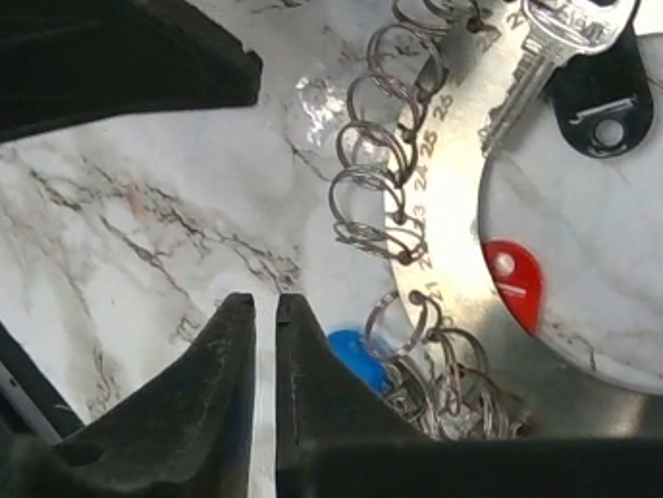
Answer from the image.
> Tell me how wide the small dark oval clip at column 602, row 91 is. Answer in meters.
Just about 0.022 meters.
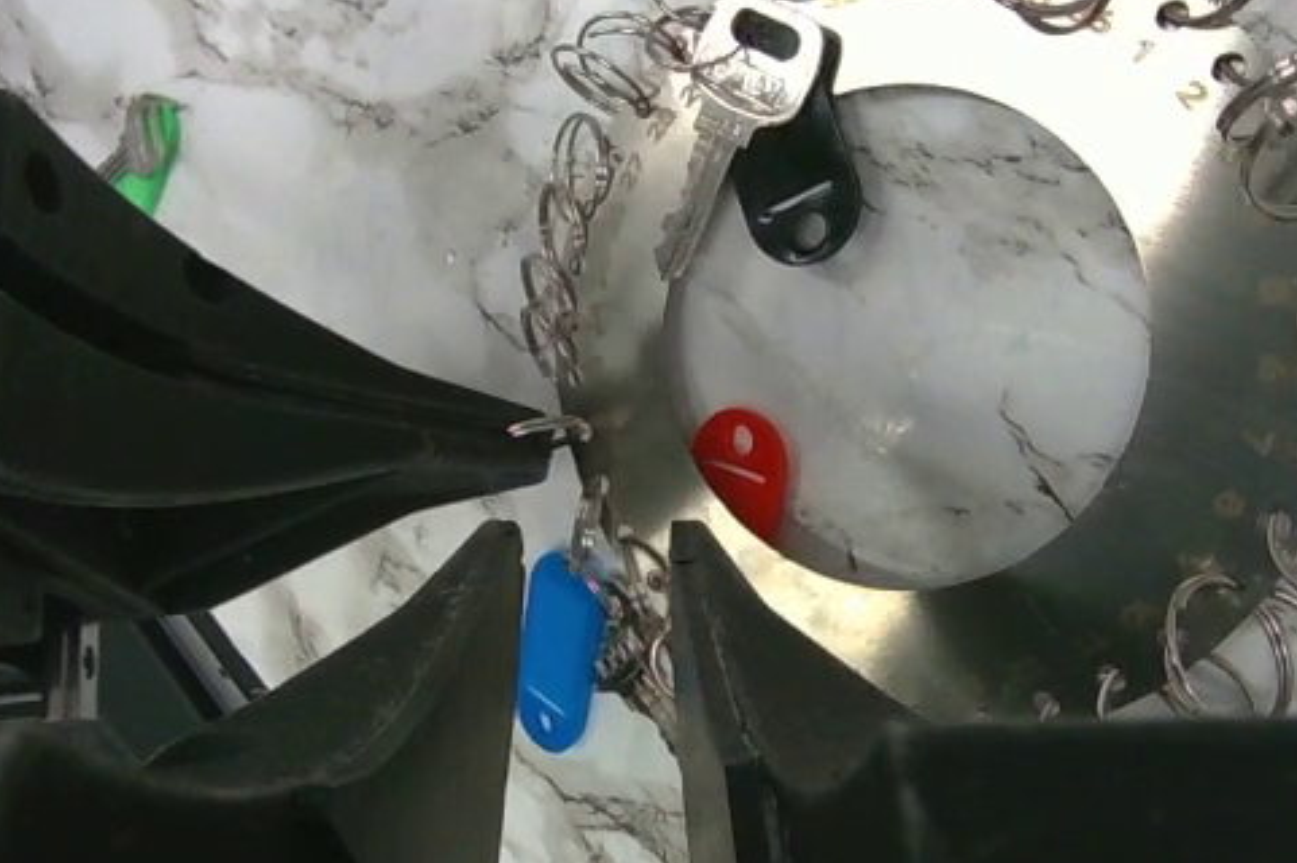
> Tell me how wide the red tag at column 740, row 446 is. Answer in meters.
Just about 0.022 meters.
